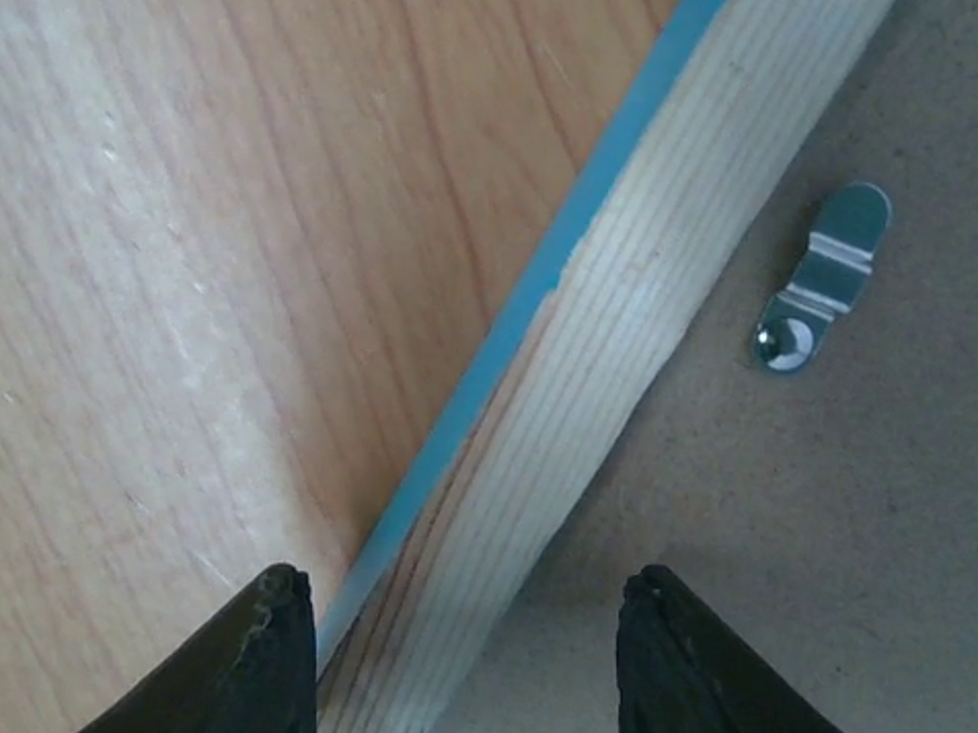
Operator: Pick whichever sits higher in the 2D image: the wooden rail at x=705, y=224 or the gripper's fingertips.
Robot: the wooden rail at x=705, y=224
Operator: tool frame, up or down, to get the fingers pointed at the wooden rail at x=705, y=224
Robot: up
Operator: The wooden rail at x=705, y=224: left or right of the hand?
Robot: right
